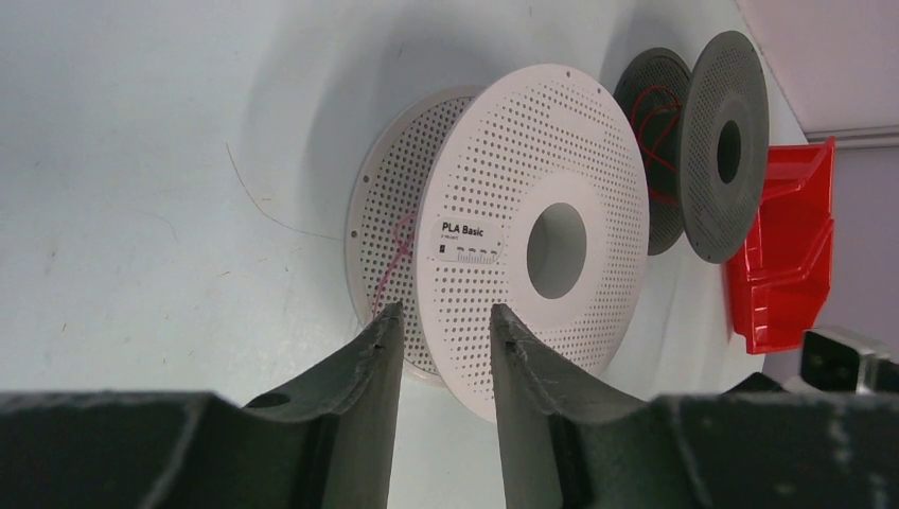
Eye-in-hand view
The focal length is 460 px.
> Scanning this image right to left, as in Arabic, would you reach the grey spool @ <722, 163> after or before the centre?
Before.
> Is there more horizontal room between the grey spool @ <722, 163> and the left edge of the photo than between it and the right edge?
Yes.
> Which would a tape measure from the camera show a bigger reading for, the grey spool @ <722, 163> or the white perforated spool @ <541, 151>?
The grey spool.
